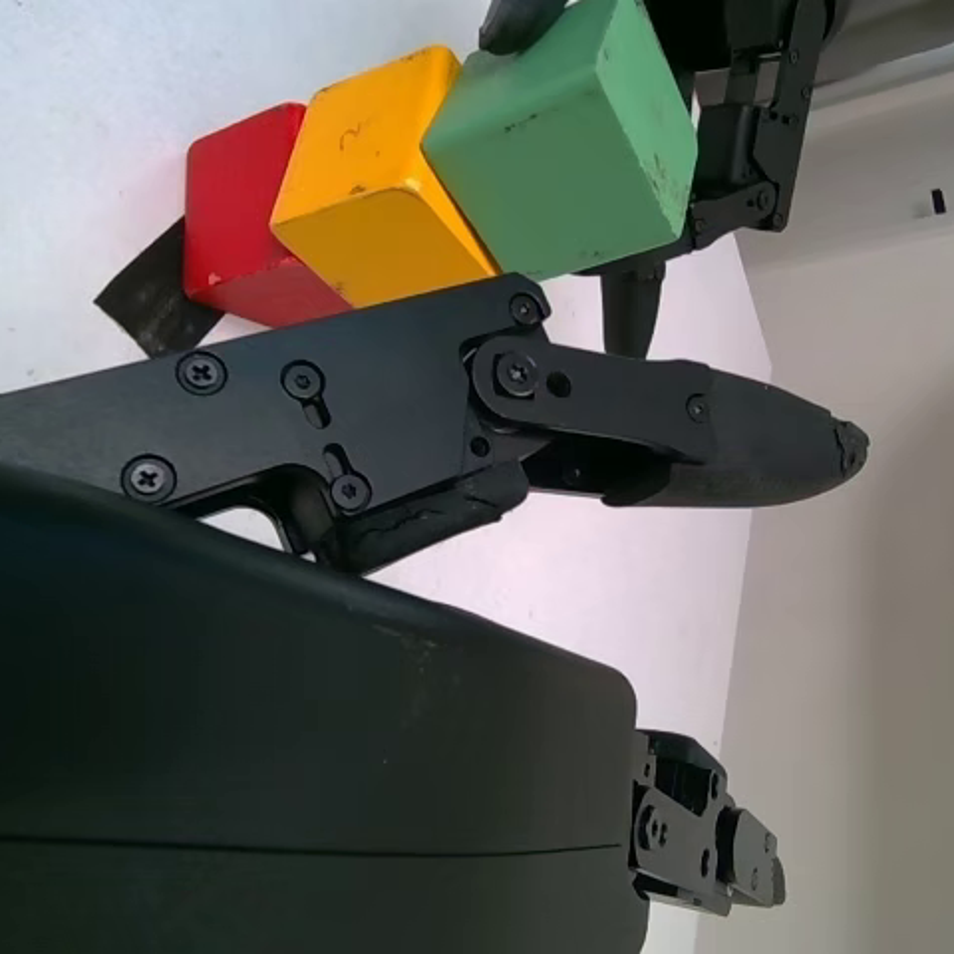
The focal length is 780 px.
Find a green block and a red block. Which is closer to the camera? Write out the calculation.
Green block: pixel (561, 144), depth ≈ 17.4 cm
Red block: pixel (237, 269), depth ≈ 22.0 cm
Compare the depths: 17.4 < 22.0
Answer: green block
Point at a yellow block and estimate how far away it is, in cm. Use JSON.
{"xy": [366, 213], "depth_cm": 18.8}
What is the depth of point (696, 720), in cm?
64.9
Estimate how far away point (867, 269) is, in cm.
133.7
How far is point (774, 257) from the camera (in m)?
1.456
